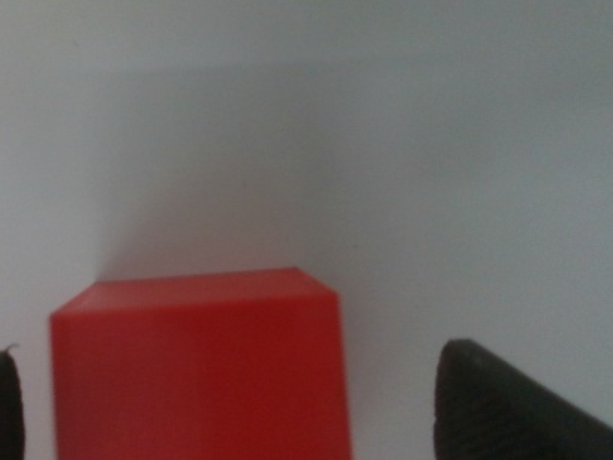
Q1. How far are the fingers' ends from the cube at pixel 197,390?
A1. 7 millimeters.

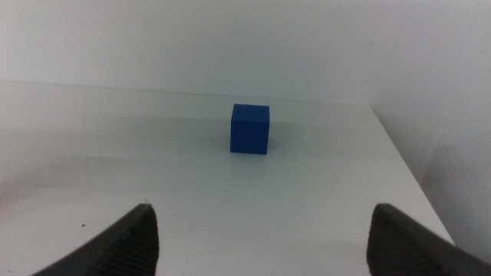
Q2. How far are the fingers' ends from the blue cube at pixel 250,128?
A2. 340 millimeters.

